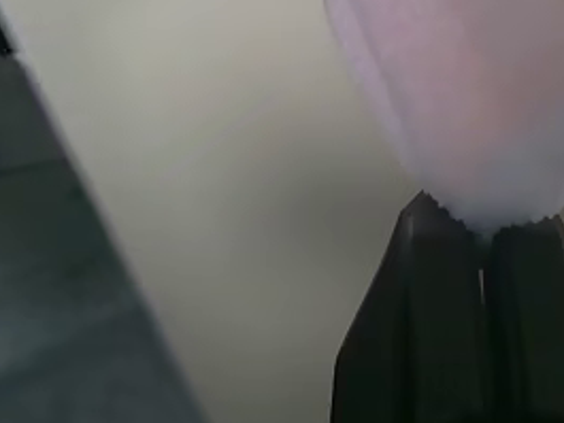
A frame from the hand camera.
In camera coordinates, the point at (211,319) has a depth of 164 millimetres.
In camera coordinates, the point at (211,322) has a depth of 164 millimetres.
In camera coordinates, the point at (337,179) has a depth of 151 millimetres.
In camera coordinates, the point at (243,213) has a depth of 160 millimetres.
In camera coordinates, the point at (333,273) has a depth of 152 millimetres.
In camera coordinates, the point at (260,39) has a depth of 159 millimetres.
